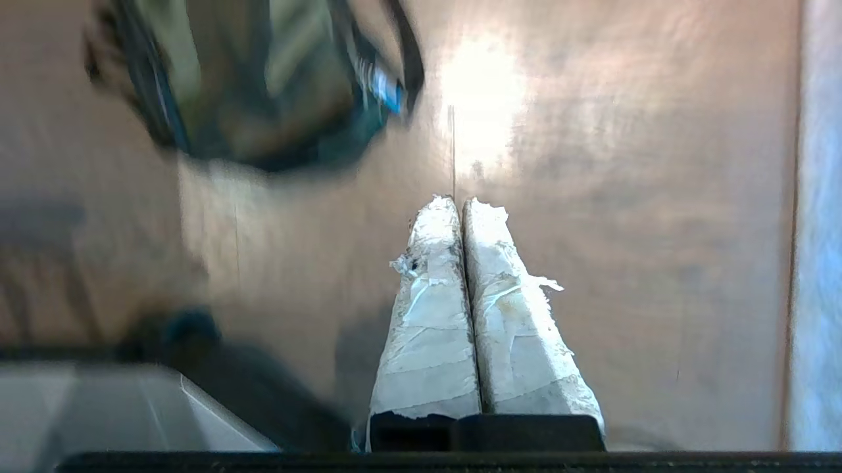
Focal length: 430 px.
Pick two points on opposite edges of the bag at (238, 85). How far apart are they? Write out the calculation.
Real size ≈ 41.8 cm
Edges: (105, 85), (421, 85)
Apparent size = 421 - 105 = 316 px
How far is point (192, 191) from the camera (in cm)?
56.3
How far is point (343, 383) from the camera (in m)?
0.58
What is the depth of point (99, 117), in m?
0.56
